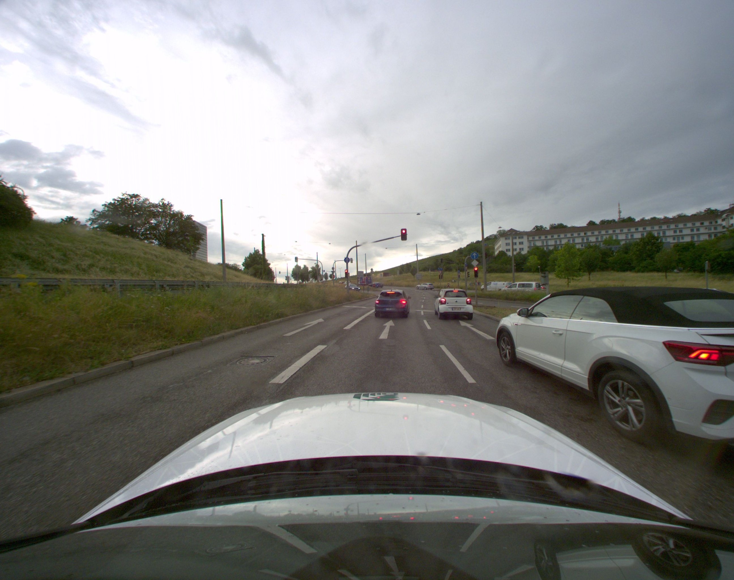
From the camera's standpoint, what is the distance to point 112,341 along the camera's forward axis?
19.4ft

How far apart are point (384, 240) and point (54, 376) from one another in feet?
75.7

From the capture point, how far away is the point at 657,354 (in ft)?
8.12

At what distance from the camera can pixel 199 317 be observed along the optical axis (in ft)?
26.5

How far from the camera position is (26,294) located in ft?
18.8

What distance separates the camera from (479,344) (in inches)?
287

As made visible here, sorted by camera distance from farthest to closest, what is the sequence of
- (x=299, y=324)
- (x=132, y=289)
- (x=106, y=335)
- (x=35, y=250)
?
(x=35, y=250), (x=299, y=324), (x=132, y=289), (x=106, y=335)

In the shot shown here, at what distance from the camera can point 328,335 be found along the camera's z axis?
889 centimetres

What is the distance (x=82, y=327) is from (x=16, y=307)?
1.50 meters

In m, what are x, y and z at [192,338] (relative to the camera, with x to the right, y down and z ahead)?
(-5.00, 1.37, 7.66)

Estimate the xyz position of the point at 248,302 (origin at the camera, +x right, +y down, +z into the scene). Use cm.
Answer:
(-522, 56, 1155)

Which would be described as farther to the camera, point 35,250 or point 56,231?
point 56,231

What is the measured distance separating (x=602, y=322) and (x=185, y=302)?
11.3 m

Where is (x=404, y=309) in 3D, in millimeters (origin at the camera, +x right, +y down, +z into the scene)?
(1670, 1067, 14134)

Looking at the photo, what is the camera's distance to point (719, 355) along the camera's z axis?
213 centimetres

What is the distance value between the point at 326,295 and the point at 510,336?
59.4ft

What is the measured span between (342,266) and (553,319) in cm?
2467

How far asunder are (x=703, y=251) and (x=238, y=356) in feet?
323

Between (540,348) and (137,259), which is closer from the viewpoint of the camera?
(540,348)

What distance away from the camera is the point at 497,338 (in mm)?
5714

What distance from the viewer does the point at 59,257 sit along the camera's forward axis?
851 inches

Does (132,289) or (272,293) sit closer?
(132,289)

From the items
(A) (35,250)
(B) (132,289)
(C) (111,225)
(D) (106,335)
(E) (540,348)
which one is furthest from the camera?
(C) (111,225)
